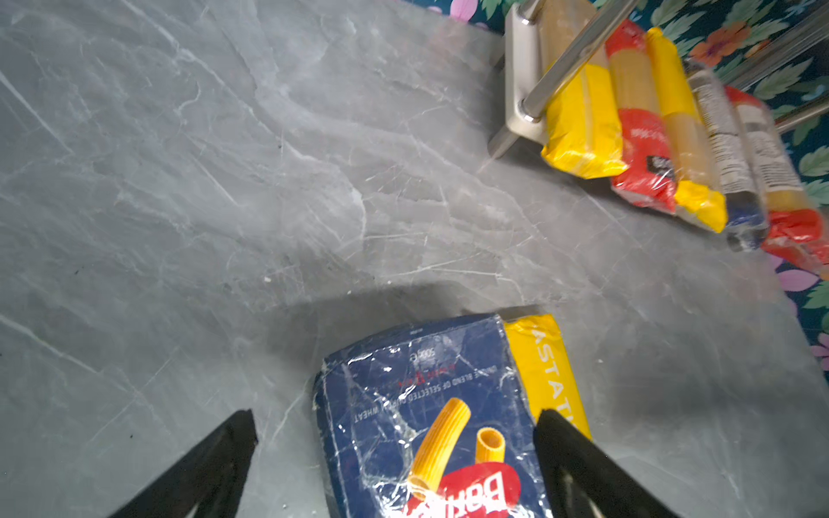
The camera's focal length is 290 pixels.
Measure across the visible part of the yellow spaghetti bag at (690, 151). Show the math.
Actual span ≈ 25.7 cm
Edge pixels: (671, 41), (704, 228)
Span in pixels = √((704 − 671)² + (228 − 41)²) = 190 px
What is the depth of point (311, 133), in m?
0.305
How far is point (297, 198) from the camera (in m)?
0.278
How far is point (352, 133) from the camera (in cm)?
32.1
